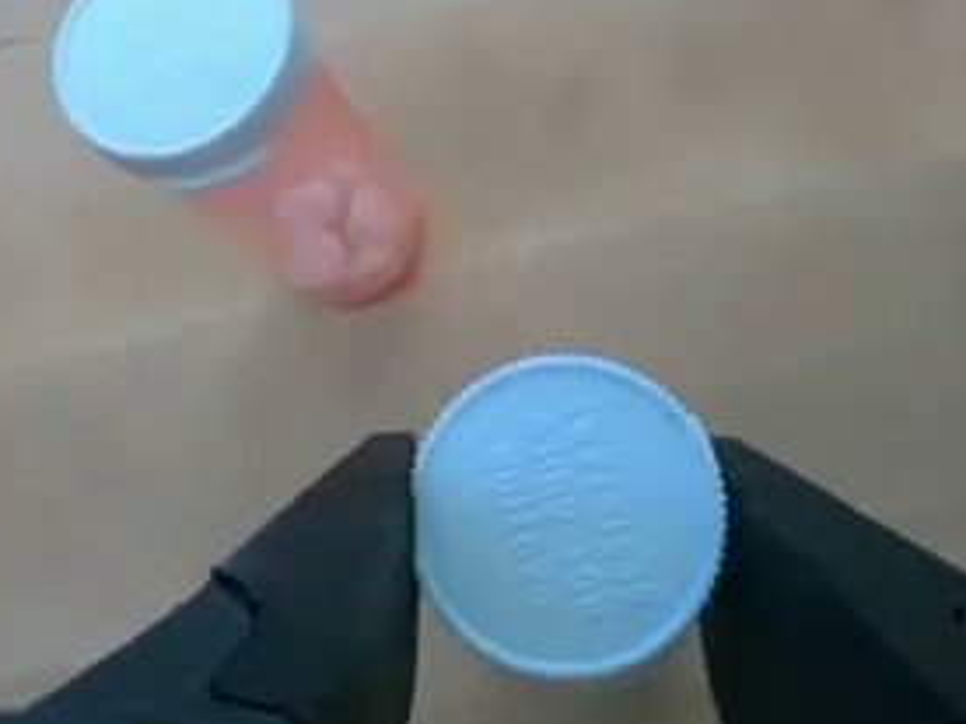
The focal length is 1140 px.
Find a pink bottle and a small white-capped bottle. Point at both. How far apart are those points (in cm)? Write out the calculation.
Pink bottle: pixel (229, 103), depth ≈ 11.0 cm
Small white-capped bottle: pixel (565, 519), depth ≈ 9.4 cm
Difference across the image ≈ 4.9 cm
Depth difference = 11.0 − 9.4 = 1.6 cm
Distance = √(difference across the image² + depth difference²) = √(4.9² + 1.6²) = 5.2 cm
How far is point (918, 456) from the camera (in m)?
0.144
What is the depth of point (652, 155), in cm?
16.4
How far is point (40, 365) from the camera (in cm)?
17.4
